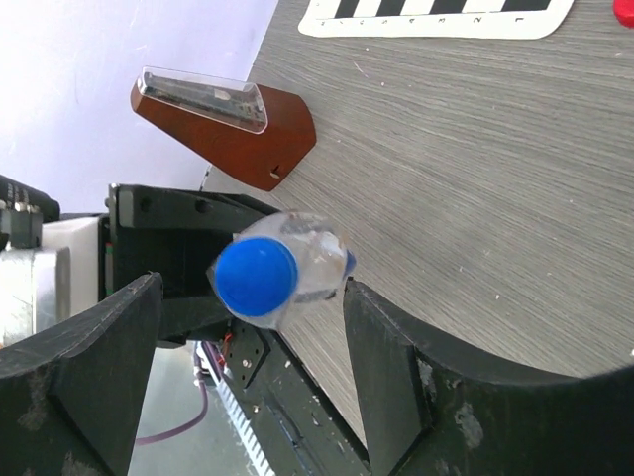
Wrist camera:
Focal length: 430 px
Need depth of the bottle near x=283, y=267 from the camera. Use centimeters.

It's about 15.5cm away.

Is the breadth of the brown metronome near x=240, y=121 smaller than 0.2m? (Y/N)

Y

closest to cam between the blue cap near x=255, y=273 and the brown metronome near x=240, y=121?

The blue cap sits closer.

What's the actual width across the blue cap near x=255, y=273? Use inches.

Around 1.2in, I'd say.

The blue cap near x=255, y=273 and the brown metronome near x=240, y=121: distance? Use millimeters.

Looks like 345mm.

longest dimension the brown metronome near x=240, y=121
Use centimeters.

It comes to about 20.0cm.

